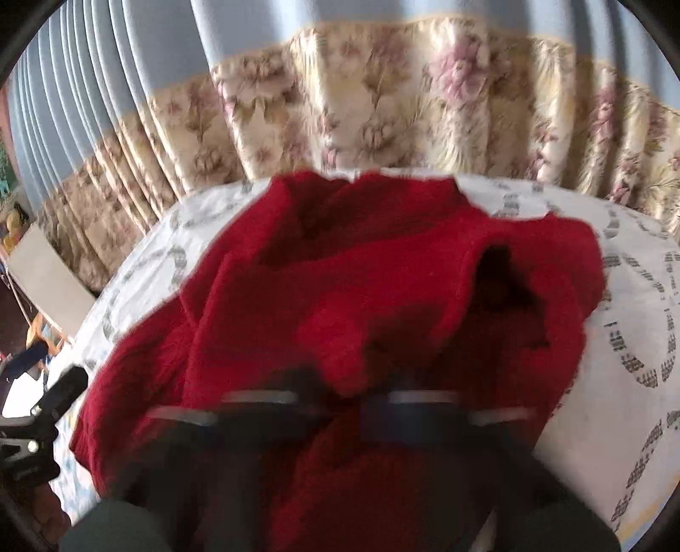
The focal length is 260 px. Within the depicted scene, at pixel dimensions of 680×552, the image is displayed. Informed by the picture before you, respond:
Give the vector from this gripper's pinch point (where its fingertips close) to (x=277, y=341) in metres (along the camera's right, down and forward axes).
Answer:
(-0.037, -0.001, 0.014)

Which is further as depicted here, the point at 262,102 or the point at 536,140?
the point at 262,102

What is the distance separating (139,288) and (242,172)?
0.518 m

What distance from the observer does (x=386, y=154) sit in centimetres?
49.9

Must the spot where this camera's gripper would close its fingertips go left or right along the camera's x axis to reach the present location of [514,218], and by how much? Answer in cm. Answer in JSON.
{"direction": "right", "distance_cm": 20.0}

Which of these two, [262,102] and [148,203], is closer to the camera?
[262,102]

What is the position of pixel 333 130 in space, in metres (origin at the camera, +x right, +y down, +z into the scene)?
(-0.014, -0.264, 0.413)

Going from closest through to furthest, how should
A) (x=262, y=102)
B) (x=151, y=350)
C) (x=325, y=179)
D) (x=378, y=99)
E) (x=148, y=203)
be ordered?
(x=151, y=350) → (x=325, y=179) → (x=378, y=99) → (x=262, y=102) → (x=148, y=203)

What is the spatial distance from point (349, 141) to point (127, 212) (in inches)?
36.92

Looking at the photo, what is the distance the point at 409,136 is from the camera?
47.1 centimetres

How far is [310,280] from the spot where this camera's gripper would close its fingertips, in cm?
6.2

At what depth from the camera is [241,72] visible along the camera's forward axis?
1.294ft

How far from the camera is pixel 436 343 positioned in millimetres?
111

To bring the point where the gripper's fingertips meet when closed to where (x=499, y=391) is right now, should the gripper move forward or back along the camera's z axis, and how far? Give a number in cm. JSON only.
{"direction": "back", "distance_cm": 2.0}

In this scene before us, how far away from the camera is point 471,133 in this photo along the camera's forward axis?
34.6cm

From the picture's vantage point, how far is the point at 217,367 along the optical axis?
4.88 inches

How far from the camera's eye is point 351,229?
24.6 cm

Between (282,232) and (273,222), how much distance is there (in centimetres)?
1.1

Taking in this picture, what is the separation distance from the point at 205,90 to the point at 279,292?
66.2cm

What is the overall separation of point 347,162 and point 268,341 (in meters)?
0.412

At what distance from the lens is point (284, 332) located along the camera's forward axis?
0.148 m

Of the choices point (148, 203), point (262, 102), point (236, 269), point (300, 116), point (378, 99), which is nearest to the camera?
point (236, 269)

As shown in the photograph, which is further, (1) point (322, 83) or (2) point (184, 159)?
(2) point (184, 159)

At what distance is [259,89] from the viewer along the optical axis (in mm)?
440

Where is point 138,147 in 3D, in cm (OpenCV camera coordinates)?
(-59.5, -38.5, 52.4)

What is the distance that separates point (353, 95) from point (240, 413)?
48.1 centimetres

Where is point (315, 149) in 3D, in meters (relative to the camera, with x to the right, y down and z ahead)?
(-0.058, -0.300, 0.555)
